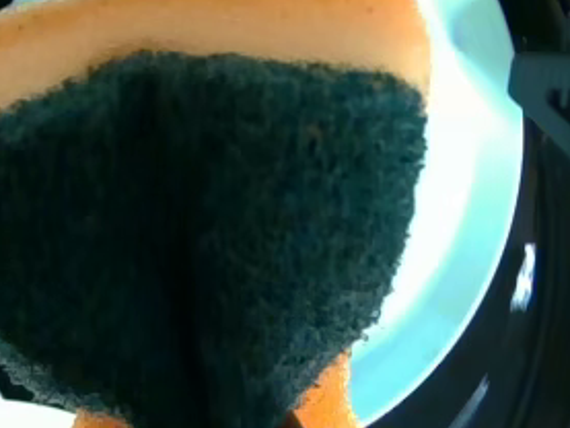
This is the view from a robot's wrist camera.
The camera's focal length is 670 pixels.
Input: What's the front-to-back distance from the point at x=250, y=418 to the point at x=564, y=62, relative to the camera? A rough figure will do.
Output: 118 millimetres
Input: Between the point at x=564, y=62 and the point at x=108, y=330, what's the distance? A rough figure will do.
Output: 165 millimetres
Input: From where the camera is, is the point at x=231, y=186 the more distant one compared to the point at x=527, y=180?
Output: no
